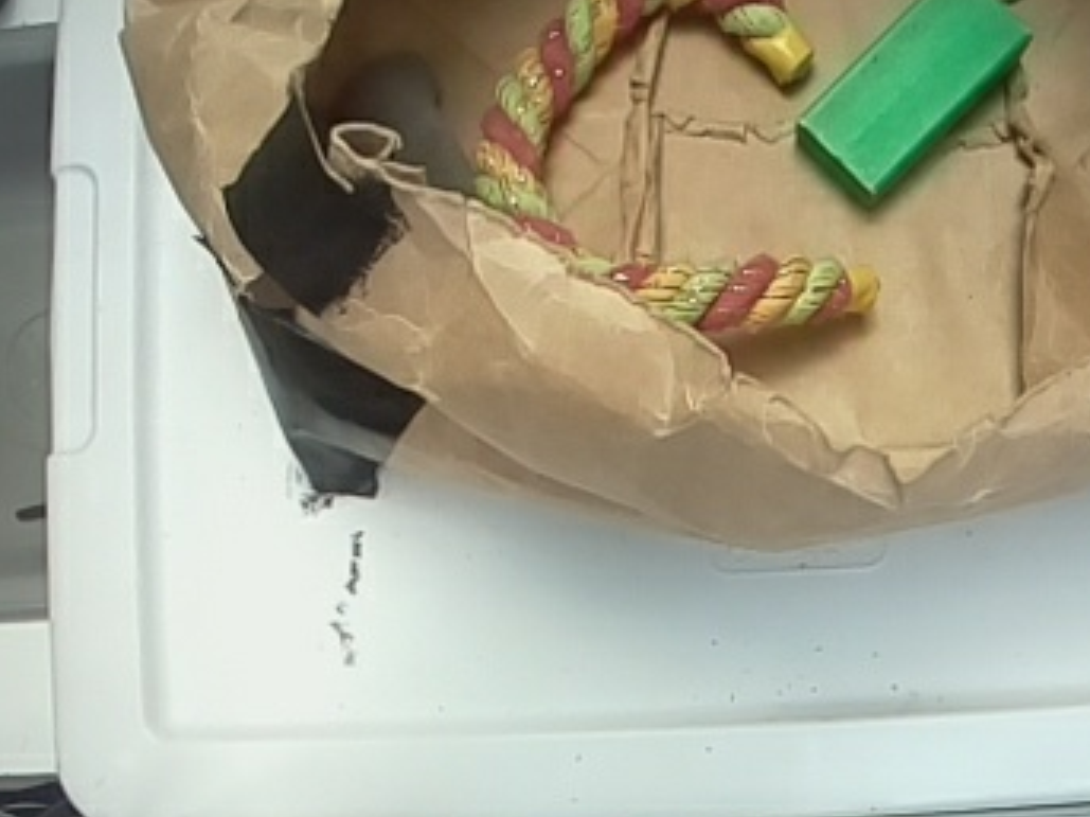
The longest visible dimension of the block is 2.5 inches.
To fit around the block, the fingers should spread 1.2 inches.
